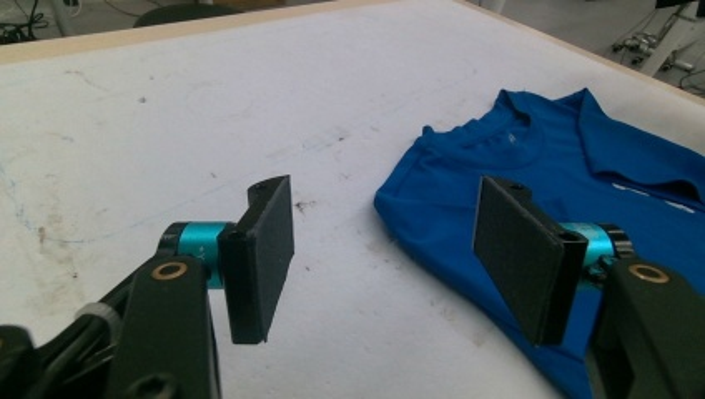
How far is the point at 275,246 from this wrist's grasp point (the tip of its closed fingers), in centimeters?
4.1

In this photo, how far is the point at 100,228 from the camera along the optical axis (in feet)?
0.59

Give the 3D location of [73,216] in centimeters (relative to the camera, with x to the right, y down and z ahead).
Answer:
(-14.1, 1.0, 18.2)

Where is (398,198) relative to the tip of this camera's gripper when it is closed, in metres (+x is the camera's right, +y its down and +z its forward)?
(0.018, -0.006, 0.107)

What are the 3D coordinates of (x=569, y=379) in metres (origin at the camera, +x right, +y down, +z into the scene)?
(0.097, 0.080, 0.158)

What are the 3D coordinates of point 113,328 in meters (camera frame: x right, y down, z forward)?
(-0.040, 0.022, 0.061)

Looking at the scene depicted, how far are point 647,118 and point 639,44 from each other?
9.605 ft

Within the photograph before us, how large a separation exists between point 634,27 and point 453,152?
3.63 m

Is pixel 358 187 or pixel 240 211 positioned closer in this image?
pixel 240 211

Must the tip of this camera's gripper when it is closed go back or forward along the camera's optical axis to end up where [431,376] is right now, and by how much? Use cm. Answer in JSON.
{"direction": "forward", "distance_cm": 4.0}

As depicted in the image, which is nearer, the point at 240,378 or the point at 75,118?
the point at 240,378

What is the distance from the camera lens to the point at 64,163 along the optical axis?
0.21 m

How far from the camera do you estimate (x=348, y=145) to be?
266 mm

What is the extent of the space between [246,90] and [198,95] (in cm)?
3.8

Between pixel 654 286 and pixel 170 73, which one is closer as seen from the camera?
pixel 654 286

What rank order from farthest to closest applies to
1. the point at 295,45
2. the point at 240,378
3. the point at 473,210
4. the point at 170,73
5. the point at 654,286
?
1. the point at 295,45
2. the point at 170,73
3. the point at 473,210
4. the point at 240,378
5. the point at 654,286

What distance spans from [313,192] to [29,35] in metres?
1.82

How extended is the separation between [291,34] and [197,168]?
25.3 cm

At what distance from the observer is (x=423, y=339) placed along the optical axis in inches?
6.49

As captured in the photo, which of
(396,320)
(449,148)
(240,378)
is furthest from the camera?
(449,148)

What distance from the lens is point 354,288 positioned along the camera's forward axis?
17.9cm

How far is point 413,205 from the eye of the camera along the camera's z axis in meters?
0.22

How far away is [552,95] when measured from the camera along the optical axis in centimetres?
40.6

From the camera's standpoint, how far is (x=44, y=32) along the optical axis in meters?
1.43

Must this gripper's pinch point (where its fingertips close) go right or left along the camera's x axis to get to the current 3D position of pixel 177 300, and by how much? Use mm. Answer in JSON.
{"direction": "left", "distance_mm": 39}

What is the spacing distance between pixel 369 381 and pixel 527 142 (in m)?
0.24

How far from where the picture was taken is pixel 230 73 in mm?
317
